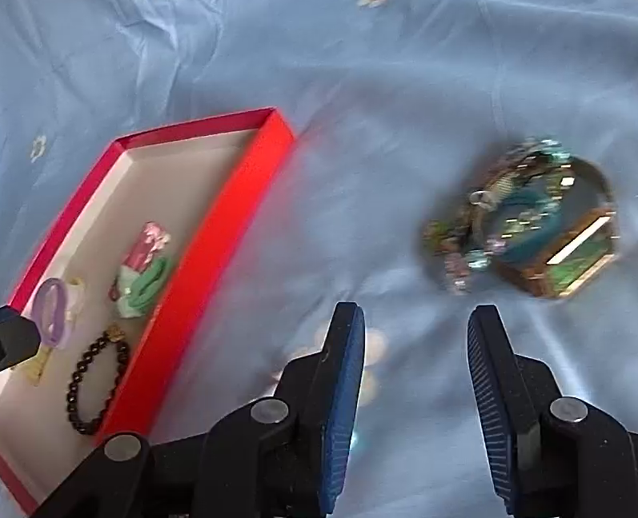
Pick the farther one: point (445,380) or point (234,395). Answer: point (234,395)
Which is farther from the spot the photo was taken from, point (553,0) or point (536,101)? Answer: point (553,0)
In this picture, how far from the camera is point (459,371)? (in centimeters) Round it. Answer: 17
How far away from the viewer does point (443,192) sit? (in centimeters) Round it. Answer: 22
